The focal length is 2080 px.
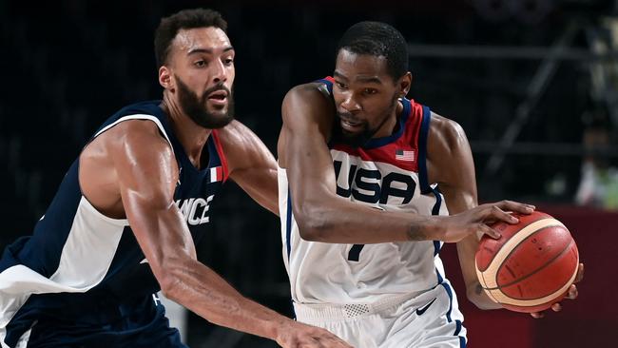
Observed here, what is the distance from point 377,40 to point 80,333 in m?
1.68

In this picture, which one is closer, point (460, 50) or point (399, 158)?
point (399, 158)

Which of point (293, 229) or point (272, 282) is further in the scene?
point (272, 282)

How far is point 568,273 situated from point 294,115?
1.31 meters

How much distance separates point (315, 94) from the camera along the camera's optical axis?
26.0ft

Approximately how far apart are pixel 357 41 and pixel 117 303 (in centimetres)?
155

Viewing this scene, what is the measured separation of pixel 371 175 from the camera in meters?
8.04

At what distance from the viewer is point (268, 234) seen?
16.4 metres

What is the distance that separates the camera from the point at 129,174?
7312 mm

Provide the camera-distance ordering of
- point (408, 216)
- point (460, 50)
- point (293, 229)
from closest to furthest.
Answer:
point (408, 216) → point (293, 229) → point (460, 50)

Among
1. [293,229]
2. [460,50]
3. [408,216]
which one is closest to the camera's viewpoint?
[408,216]

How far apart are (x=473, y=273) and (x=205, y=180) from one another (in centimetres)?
113

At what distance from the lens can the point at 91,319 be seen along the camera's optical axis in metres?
8.16

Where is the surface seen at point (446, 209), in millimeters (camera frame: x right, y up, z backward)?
(553, -143, -8359)

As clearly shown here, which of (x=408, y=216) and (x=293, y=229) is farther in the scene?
(x=293, y=229)

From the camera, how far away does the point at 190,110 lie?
8133mm

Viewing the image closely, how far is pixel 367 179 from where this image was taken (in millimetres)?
8047

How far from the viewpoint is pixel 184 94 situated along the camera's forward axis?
320 inches

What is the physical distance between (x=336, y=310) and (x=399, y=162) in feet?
2.20

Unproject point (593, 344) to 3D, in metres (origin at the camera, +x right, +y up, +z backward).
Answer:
(1.61, -0.96, -11.72)

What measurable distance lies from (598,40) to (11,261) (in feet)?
42.2

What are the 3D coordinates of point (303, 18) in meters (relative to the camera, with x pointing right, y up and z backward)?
(-0.08, 2.34, -31.33)

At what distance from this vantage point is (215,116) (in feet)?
26.7
